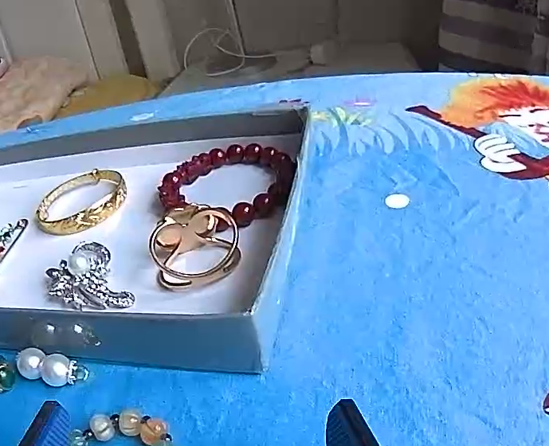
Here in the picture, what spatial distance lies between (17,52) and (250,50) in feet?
2.014

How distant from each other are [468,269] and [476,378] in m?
0.059

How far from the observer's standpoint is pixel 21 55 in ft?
3.673

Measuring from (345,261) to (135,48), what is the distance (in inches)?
41.08

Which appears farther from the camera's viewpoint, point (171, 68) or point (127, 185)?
point (171, 68)

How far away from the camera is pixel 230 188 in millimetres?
282

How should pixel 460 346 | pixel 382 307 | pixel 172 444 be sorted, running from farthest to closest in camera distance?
pixel 382 307, pixel 460 346, pixel 172 444

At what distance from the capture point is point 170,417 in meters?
0.163

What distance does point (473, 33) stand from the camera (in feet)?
2.328

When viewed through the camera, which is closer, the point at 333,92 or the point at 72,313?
the point at 72,313

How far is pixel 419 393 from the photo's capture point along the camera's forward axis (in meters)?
0.158

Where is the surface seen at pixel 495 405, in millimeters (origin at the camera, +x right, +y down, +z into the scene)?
(78, 59, 149)

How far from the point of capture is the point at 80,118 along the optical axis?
45.1 centimetres

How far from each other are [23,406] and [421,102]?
13.12 inches

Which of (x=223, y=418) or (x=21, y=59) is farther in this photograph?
(x=21, y=59)

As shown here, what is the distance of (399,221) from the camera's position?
0.241 metres

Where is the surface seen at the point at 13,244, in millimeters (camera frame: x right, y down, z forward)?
(-159, 10, 271)

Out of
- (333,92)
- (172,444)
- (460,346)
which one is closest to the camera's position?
(172,444)

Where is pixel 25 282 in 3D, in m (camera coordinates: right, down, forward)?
(-0.134, 0.030, 0.240)

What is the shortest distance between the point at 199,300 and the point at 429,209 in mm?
125

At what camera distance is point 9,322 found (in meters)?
0.182

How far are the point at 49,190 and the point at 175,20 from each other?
880 millimetres

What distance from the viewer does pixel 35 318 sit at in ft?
0.572
